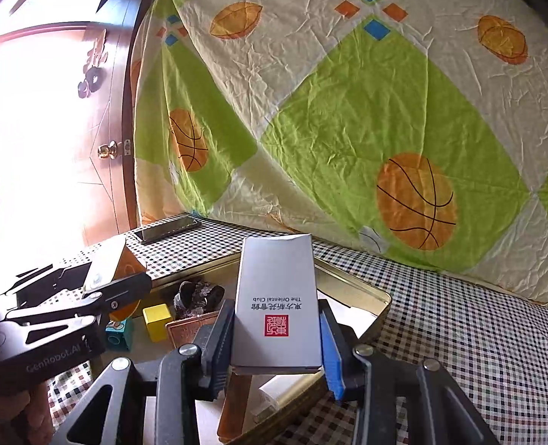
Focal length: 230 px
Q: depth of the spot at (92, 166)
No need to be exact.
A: 30 in
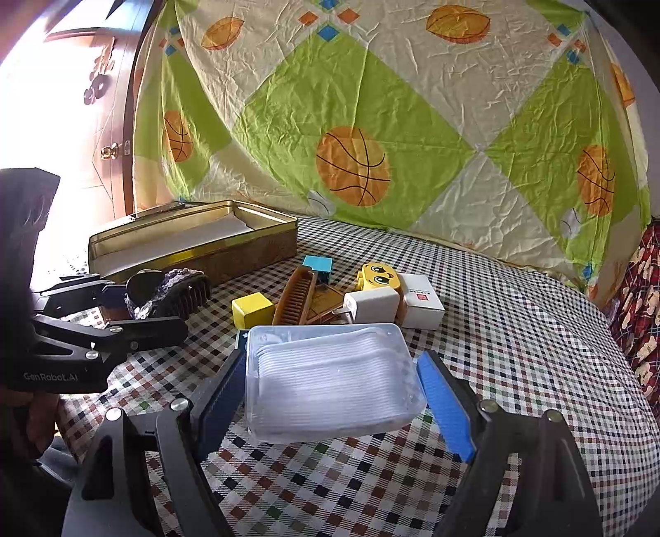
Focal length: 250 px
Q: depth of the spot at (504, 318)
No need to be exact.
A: 11 in
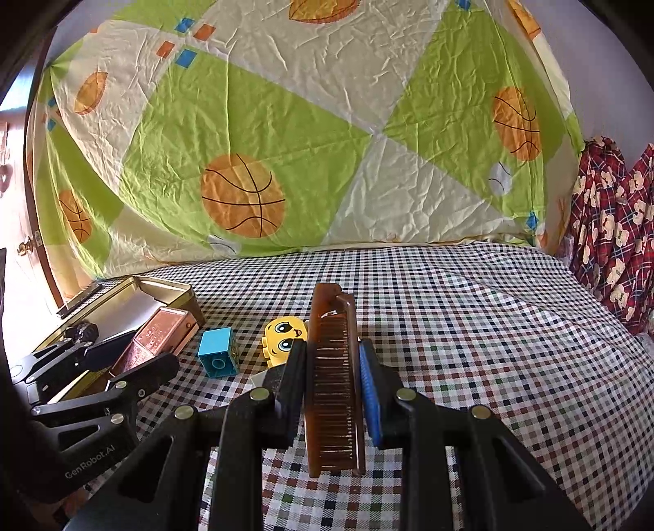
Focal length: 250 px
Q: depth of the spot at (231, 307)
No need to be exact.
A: 13 in
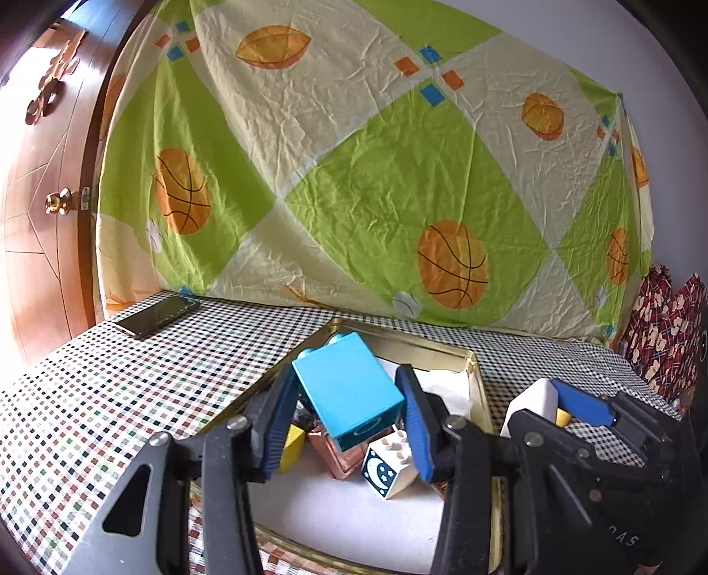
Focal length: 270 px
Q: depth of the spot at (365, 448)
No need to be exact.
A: 7 in
